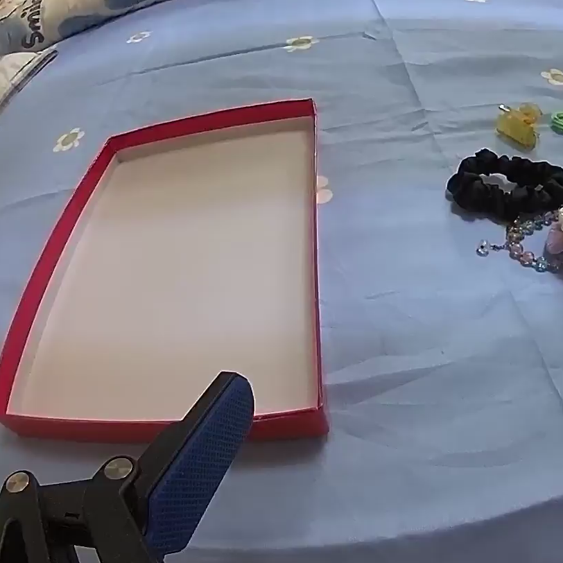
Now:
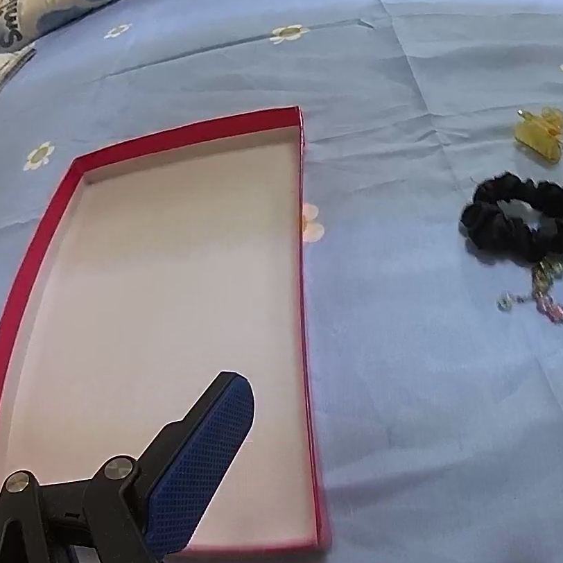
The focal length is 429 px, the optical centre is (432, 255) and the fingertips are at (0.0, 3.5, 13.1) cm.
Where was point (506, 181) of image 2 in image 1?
[485, 156]
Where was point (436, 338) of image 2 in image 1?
[424, 273]
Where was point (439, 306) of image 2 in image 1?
[427, 250]
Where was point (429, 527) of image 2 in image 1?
[416, 418]
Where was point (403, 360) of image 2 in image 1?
[396, 288]
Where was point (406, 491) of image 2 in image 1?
[396, 388]
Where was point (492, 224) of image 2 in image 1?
[472, 187]
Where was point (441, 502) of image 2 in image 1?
[426, 398]
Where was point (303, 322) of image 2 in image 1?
[314, 263]
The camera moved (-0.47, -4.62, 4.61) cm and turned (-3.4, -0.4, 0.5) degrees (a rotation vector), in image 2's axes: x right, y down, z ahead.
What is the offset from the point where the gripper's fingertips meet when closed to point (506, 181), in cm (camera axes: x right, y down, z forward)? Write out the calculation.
Same point in image 1: (485, 156)
Lens distortion: small
With the camera's turn undone = (485, 156) rotated by (3.4, 0.4, -0.5) degrees = (488, 128)
Disparity in y = 128 - 181 = -53 px
Pixels from centre = 128 - 255 = -127 px
Depth = (focal length * move down - pixels from centre * move ahead) / disparity = (429 * (-4.62) - (-127) * 4.61) / (-53) = (-1981.98 - (-585.47)) / (-53) = -1396.51 / (-53) = 26.3 cm
Right of the camera ≈ 4.6 cm
Down from the camera ≈ -4.7 cm
Offset = (right, down, depth) - fingertips = (4.6, -4.7, 26.3) - (0.0, 3.5, 13.1) = (4.6, -8.2, 13.2) cm
Between the fingers? no
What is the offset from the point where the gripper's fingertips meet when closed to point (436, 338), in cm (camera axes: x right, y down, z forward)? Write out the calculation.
Same point in image 1: (424, 273)
Lens distortion: small
With the camera's turn undone = (424, 273) rotated by (3.4, 0.4, -0.5) degrees = (427, 248)
Disparity in y = 248 - 338 = -90 px
Pixels from centre = 248 - 255 = -7 px
Depth = (focal length * move down - pixels from centre * move ahead) / disparity = (429 * (-4.62) - (-7) * 4.61) / (-90) = (-1981.98 - (-32.27)) / (-90) = -1949.71 / (-90) = 21.7 cm
Right of the camera = (x - centre x) * depth / focal length = (436 - 432) * 21.7 / 429 = 0.2 cm
Down from the camera = (y - centre y) * depth / focal length = (338 - 255) * 21.7 / 429 = 4.2 cm
Offset = (right, down, depth) - fingertips = (0.2, 4.2, 21.7) - (0.0, 3.5, 13.1) = (0.2, 0.7, 8.6) cm
Between the fingers? no
